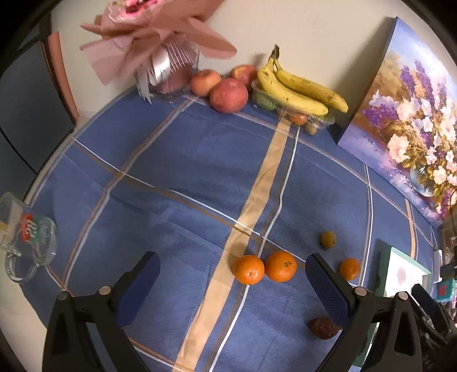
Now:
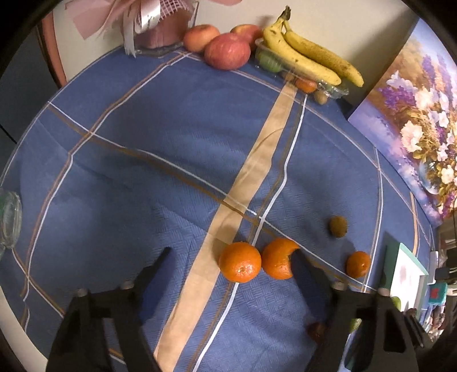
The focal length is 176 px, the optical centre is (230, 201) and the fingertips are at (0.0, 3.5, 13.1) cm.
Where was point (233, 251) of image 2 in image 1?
[243, 261]
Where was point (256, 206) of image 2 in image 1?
[259, 228]
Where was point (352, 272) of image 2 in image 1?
[343, 276]
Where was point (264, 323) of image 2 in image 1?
[271, 319]
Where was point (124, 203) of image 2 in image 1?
[157, 229]
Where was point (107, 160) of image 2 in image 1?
[140, 196]
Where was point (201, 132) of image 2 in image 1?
[214, 173]
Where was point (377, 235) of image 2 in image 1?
[368, 244]
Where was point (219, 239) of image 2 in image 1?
[232, 254]
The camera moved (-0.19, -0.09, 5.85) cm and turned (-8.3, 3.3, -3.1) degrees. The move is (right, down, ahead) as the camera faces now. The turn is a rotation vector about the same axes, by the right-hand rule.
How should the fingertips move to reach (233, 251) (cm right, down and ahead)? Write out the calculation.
In image 1: (243, 261)
Lens distortion: too large to triangulate
Depth ≈ 13.7 cm
Right of the camera ≈ 0.2 cm
Down from the camera ≈ 4.1 cm
Offset = (right, down, depth) - fingertips = (0.2, 4.1, 13.7) - (0.0, 3.5, 13.1) = (0.2, 0.6, 0.6) cm
Between the fingers? yes
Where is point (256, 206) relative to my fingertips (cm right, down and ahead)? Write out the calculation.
In image 1: (259, 228)
Lens distortion: small
With the camera's turn undone = (259, 228) rotated by (8.3, -3.3, 3.1) degrees = (248, 203)
Shift in x = 248 - 256 = -8 px, too small to triangulate
Depth ≈ 17.7 cm
Right of the camera = (x - centre x) · depth / focal length = (256 - 230) · 17.7 / 176 = 2.6 cm
Down from the camera = (y - centre y) · depth / focal length = (206 - 201) · 17.7 / 176 = 0.5 cm
Offset = (right, down, depth) - fingertips = (2.6, 0.5, 17.7) - (0.0, 3.5, 13.1) = (2.6, -3.0, 4.6) cm
Between the fingers? no
